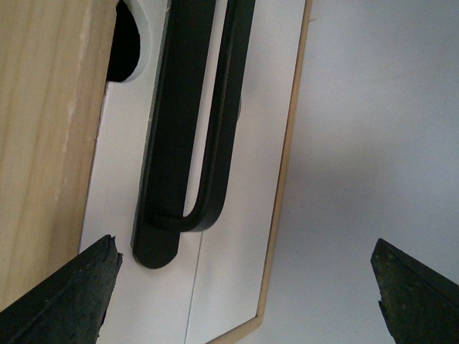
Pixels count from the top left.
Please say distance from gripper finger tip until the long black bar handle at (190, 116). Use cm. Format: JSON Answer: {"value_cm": 7.8}
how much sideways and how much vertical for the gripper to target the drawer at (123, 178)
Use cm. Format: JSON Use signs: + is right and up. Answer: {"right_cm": -4.8, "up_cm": 0.5}
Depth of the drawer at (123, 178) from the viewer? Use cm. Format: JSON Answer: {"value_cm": 13.3}
